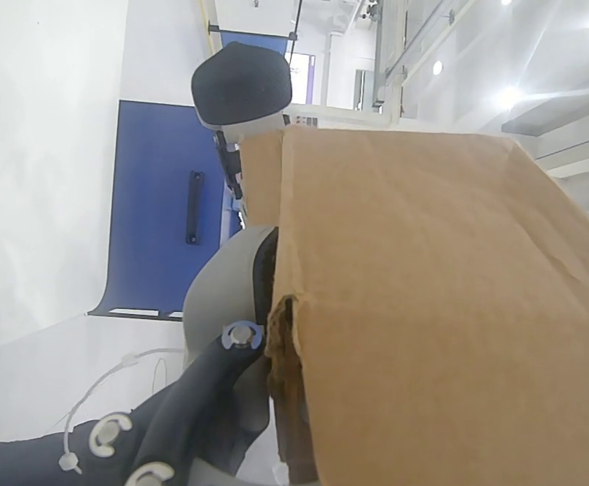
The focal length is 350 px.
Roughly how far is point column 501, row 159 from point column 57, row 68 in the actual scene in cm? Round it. 49 centimetres
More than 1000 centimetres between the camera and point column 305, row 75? no
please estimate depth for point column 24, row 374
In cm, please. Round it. 137 centimetres
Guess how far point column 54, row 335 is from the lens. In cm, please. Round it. 159 centimetres
